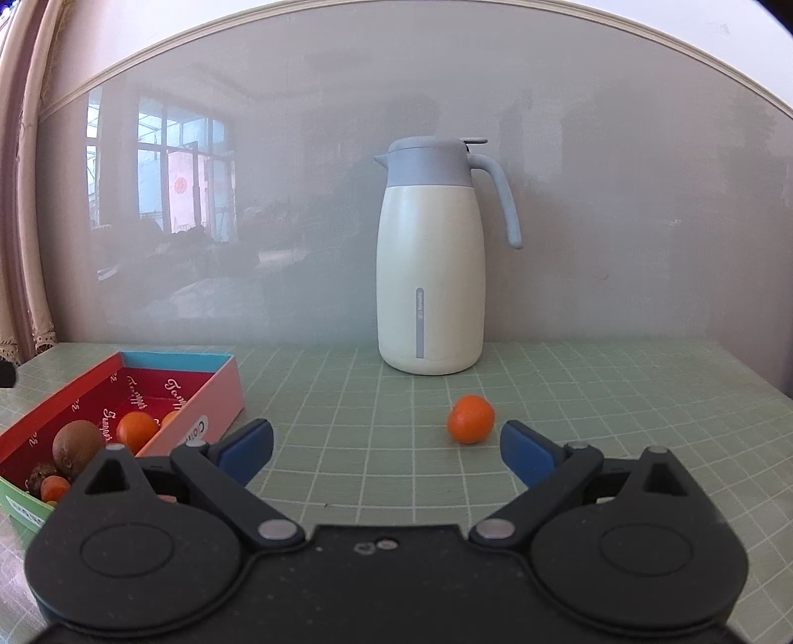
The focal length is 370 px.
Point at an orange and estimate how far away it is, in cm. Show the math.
Position in the image: (472, 416)
Opposite edges: (457, 440), (485, 399)
Size in pixels = √((485 - 457)² + (440 - 399)²) = 50 px
True size ≈ 4.0 cm
Distance = focal length × true size / size in pixels = 370 × 4.0 / 50 = 29.6 cm
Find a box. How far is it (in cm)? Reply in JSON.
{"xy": [86, 401], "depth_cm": 28.7}
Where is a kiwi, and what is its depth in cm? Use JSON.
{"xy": [78, 441], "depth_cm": 20.9}
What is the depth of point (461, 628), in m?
0.036
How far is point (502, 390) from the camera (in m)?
0.374
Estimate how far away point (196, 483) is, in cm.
6.7
